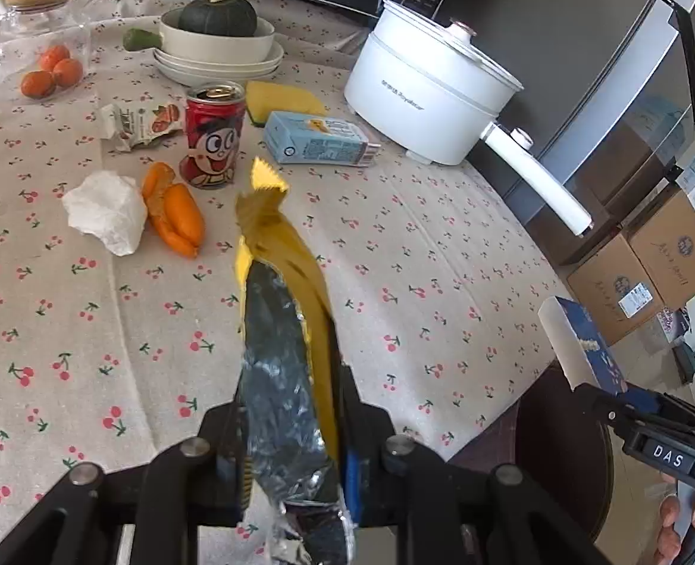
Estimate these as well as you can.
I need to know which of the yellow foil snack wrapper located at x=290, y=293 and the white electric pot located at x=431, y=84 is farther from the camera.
the white electric pot

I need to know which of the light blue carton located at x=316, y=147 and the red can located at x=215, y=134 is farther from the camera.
the light blue carton

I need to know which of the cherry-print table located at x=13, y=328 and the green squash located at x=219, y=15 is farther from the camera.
the green squash

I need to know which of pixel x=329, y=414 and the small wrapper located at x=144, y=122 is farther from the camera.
the small wrapper located at x=144, y=122

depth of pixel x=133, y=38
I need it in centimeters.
about 29.5 cm

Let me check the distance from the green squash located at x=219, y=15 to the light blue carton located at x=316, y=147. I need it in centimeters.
about 21.4 cm

